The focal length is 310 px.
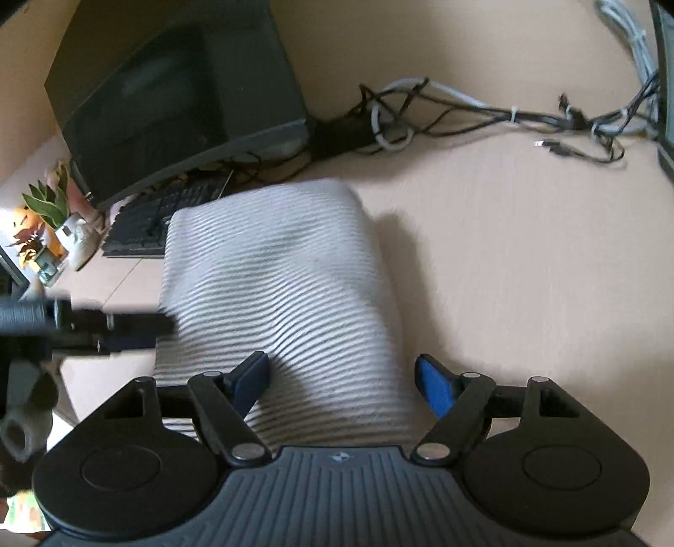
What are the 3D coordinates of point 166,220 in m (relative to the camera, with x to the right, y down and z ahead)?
(-0.261, -0.101, 0.401)

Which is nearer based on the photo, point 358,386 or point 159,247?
point 358,386

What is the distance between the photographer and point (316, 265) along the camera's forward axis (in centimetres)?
15.5

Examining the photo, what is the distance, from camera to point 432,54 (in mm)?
301

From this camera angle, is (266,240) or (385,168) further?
(385,168)

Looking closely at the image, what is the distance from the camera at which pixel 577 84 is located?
0.770 ft

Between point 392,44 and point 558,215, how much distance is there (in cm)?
29.6

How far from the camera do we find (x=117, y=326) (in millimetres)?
133

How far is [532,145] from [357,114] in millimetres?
228

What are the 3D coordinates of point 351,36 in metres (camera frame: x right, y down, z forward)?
(0.010, -0.338, 0.321)

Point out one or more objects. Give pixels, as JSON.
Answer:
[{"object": "cables", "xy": [485, 110]}]

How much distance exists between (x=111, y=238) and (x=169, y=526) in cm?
67.6

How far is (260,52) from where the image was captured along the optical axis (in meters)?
0.202

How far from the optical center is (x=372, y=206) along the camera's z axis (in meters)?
0.298

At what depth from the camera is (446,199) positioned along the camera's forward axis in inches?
10.51

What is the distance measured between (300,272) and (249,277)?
0.091 feet

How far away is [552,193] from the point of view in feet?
0.736
